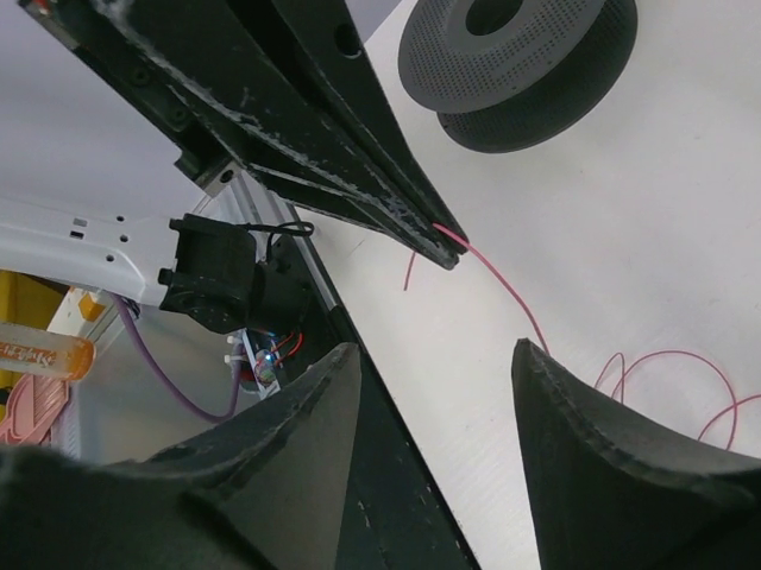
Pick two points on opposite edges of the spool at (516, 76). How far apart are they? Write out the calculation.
Real size ≈ 18.8 cm
Endpoints: (400, 76), (618, 76)
Apparent size = 618 − 400 = 218 px
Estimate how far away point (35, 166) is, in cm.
64.3
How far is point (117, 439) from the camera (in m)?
0.66
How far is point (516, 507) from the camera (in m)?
0.34
